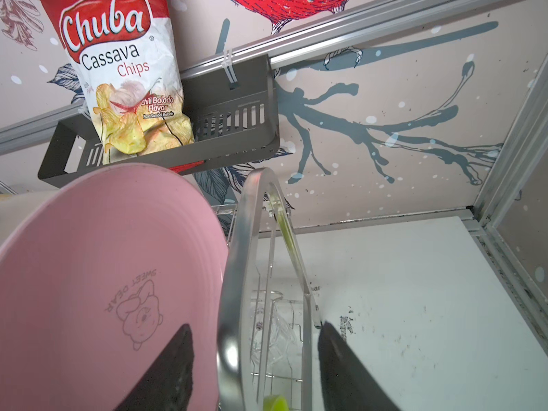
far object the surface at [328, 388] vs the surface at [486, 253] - the surface at [486, 253]
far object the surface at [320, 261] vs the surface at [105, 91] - the surface at [320, 261]
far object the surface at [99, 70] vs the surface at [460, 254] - the surface at [460, 254]
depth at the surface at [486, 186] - 53.2 cm
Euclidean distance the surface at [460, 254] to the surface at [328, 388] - 55.4 cm
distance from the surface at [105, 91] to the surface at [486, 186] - 73.6 cm
